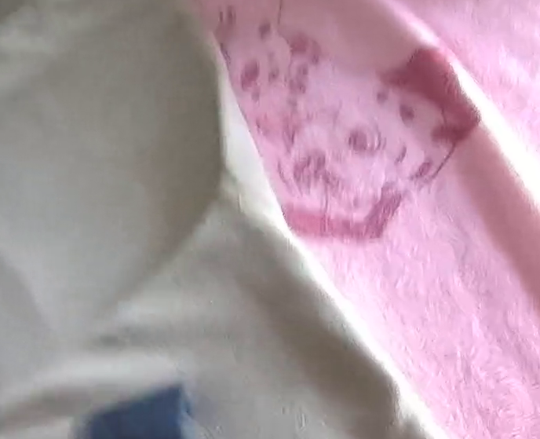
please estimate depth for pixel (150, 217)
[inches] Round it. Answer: I'd say 10 in.
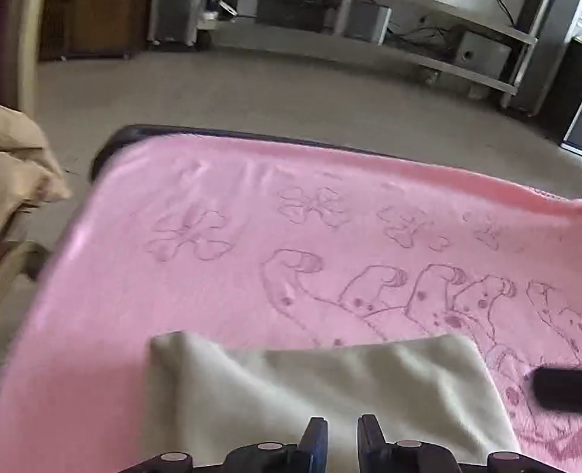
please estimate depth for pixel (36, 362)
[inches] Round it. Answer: I'd say 8 in.
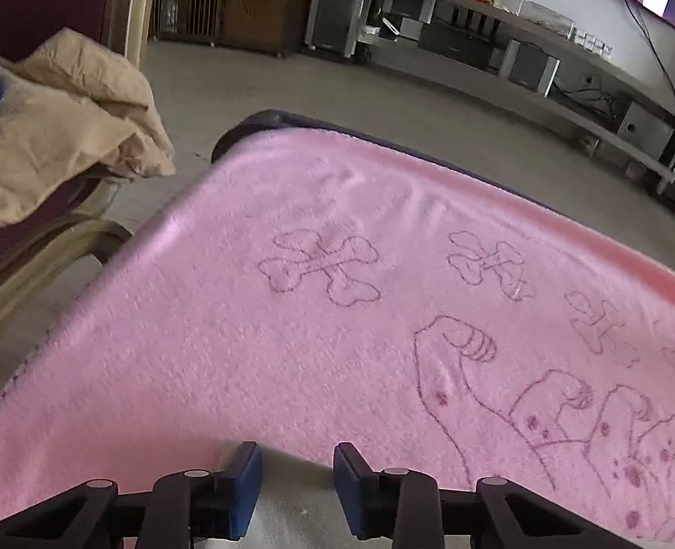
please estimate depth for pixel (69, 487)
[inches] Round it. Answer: I'd say 5 in.
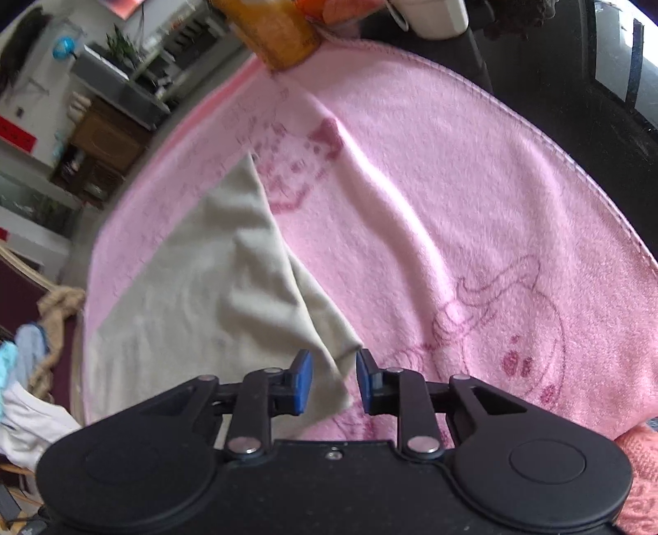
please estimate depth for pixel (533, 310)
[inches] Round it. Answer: I'd say 5 in.
